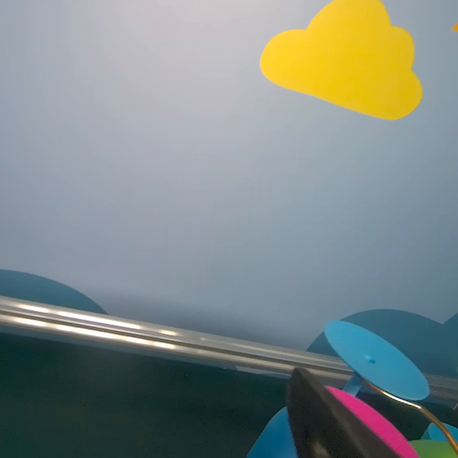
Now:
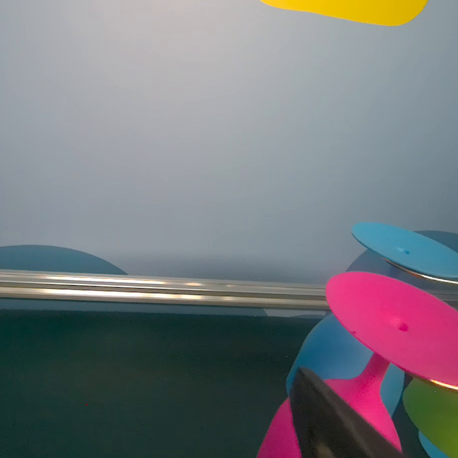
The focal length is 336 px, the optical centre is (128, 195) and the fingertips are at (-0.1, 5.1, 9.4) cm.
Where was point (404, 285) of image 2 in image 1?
[363, 408]
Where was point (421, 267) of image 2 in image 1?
[384, 385]
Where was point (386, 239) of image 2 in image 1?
[355, 344]
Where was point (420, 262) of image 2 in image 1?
[383, 378]
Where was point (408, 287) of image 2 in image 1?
[366, 411]
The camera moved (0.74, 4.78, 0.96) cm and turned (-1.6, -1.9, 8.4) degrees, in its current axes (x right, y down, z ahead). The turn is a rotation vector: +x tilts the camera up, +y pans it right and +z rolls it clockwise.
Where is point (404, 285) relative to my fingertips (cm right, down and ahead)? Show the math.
Same point in image 1: (363, 408)
Lens distortion: small, but non-square pixels can throw off triangulation
Estimated depth ≈ 18.6 cm
Right of the camera ≈ 15.3 cm
Down from the camera ≈ 4.6 cm
Offset = (right, down, depth) - fingertips = (15.3, 4.6, 18.6) - (-0.1, 5.1, 9.4) = (15.4, -0.5, 9.2) cm
Would the fingertips close on that exact spot? no
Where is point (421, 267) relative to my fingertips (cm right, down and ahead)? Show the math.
Same point in image 1: (384, 385)
Lens distortion: small, but non-square pixels can throw off triangulation
Estimated depth ≈ 22.9 cm
Right of the camera ≈ 20.0 cm
Down from the camera ≈ 4.5 cm
Offset = (right, down, depth) - fingertips = (20.0, 4.5, 22.9) - (-0.1, 5.1, 9.4) = (20.1, -0.6, 13.5) cm
Would the fingertips close on that exact spot? no
